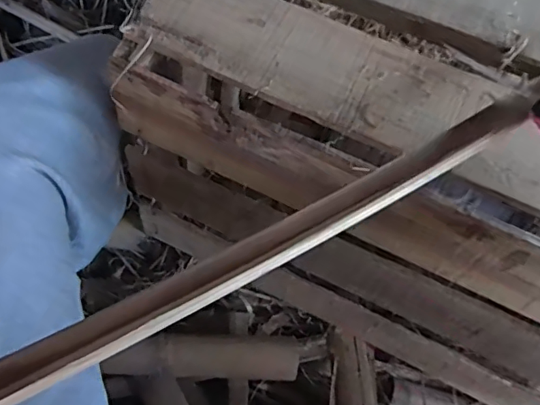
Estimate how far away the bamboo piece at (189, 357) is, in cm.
59.7
